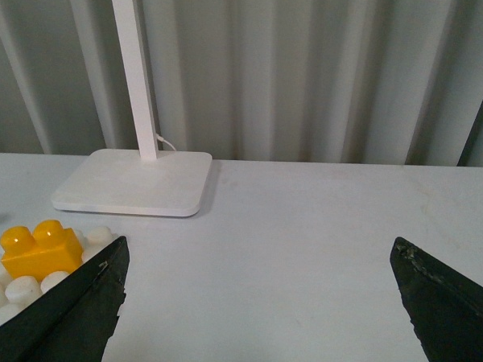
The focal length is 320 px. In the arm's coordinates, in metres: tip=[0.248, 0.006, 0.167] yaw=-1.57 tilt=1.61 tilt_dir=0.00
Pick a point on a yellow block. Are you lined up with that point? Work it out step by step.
Yellow block: at (43, 252)
Spot straight below the gripper: below the image
Offset right in the image ≈ -0.179 m
Offset up in the image ≈ 0.142 m
Image right, in the arm's axes = (cos(yaw), sin(yaw)) = (cos(-1.57), sin(-1.57)) = (0.001, -1.000)
Image up, in the arm's axes = (-sin(yaw), cos(yaw)) = (1.000, 0.001)
Move = offset right * image right + offset up * image up = -0.179 * (0.001, -1.000) + 0.142 * (1.000, 0.001) = (0.142, 0.179) m
Target = tip + move = (0.248, 0.006) + (0.142, 0.179) = (0.390, 0.185) m
Distance to move = sqrt(0.142^2 + 0.179^2) = 0.228 m
Lined up (within 0.02 m)? 0.228 >= 0.02, so no
